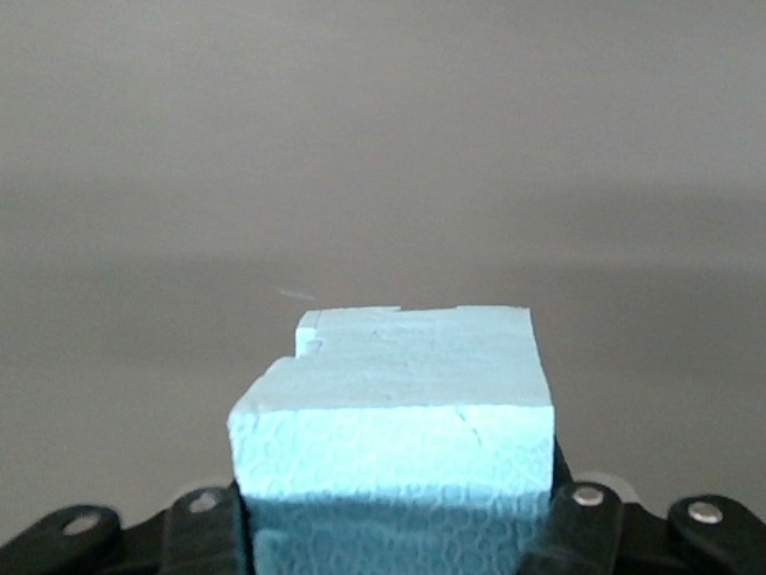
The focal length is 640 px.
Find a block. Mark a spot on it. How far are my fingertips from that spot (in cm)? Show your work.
Where the fingertips would meet: at (415, 469), depth ~ 16.4 cm
Block: at (393, 443), depth ~ 11.2 cm
Ahead = object depth - fingertip depth = 11.2 - 16.4 = -5.2 cm
Right of the fingertips ~ -0.1 cm
Down from the fingertips ~ -2.4 cm
Straight-line distance = sqrt(ahead**2 + right**2 + down**2) = sqrt((-5.2)**2 + (-0.1)**2 + (-2.4)**2) = 5.7 cm
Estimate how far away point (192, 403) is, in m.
0.410
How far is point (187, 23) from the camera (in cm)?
35.8
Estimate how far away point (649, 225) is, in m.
0.373
